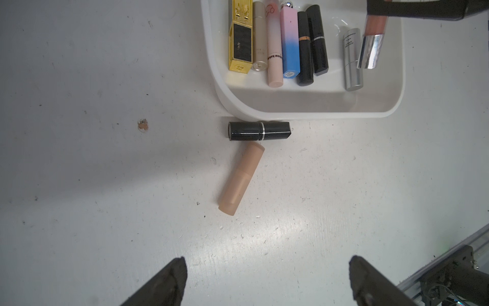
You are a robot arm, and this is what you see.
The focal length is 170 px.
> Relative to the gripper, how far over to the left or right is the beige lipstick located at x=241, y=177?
2.2 cm left.
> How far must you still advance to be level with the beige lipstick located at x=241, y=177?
11.6 cm.
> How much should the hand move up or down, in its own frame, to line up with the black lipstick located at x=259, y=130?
2.9 cm up.
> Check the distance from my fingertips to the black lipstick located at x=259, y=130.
13.9 cm.
